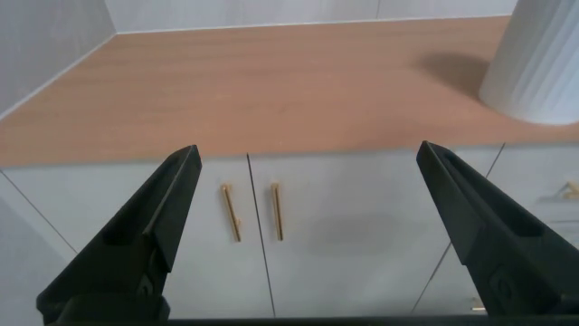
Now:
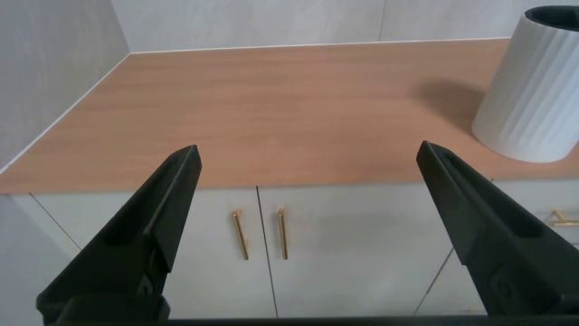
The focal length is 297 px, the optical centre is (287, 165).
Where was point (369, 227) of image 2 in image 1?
[370, 204]
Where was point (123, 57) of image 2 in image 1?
[109, 37]
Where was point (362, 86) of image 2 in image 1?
[360, 59]
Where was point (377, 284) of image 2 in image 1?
[378, 270]
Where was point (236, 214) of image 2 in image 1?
[226, 187]
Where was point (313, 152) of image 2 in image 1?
[309, 120]
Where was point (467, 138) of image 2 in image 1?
[473, 104]
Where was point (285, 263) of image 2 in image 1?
[280, 246]
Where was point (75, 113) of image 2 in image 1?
[54, 88]
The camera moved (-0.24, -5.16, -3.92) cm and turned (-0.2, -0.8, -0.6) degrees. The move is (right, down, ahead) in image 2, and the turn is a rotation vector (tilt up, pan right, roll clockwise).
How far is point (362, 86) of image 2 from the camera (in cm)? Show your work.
Same point in image 1: (360, 59)
Lens distortion: small
With the camera's turn undone = (360, 59) rotated by (0.2, 0.8, 0.6) degrees = (366, 58)
Parallax in y = 58 - 86 = -28 px
Pixels from centre = 58 - 165 = -107 px
Depth = (focal length * move down - pixels from centre * move ahead) / parallax = (297 * (-5.16) - (-107) * (-3.92)) / (-28) = (-1532.52 - 419.44) / (-28) = -1951.96 / (-28) = 69.7 cm
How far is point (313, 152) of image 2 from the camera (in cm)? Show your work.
Same point in image 1: (309, 120)
Lens distortion: small
With the camera's turn undone = (309, 120) rotated by (0.2, 0.8, 0.6) degrees = (314, 119)
Parallax in y = 119 - 152 = -33 px
Pixels from centre = 119 - 165 = -46 px
Depth = (focal length * move down - pixels from centre * move ahead) / parallax = (297 * (-5.16) - (-46) * (-3.92)) / (-33) = (-1532.52 - 180.32) / (-33) = -1712.84 / (-33) = 51.9 cm
